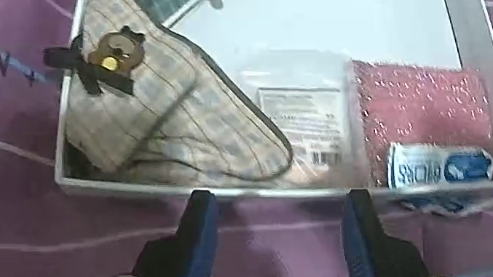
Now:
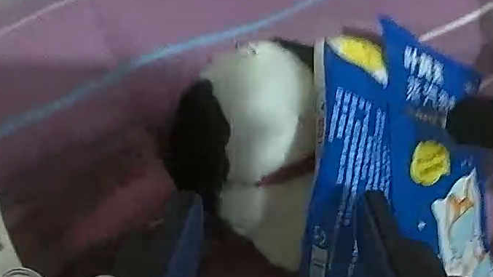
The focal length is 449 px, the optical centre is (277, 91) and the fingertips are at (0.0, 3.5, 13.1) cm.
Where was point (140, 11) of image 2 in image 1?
[451, 242]
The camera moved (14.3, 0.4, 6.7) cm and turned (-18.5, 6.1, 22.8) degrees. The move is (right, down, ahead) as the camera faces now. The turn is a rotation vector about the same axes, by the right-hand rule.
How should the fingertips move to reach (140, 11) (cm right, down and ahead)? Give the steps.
Match in image 1: (451, 242)
Lens distortion: too large to triangulate
Estimated depth ≈ 18.8 cm
Right of the camera ≈ -6.0 cm
Down from the camera ≈ -3.5 cm
Offset = (right, down, depth) - fingertips = (-6.0, -3.5, 18.8) - (0.0, 3.5, 13.1) = (-6.0, -7.0, 5.7) cm
If I closed now, would that point be between the fingertips? no
